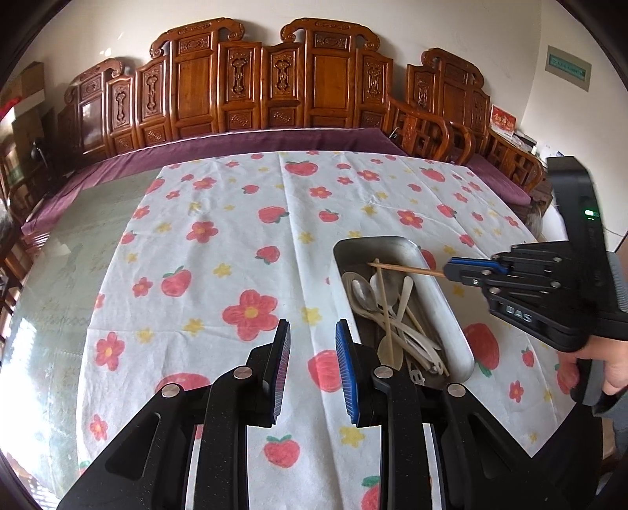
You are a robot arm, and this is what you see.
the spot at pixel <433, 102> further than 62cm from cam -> yes
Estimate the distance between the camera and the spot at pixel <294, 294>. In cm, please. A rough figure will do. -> 31
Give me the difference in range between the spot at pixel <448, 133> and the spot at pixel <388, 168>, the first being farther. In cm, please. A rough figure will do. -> 10
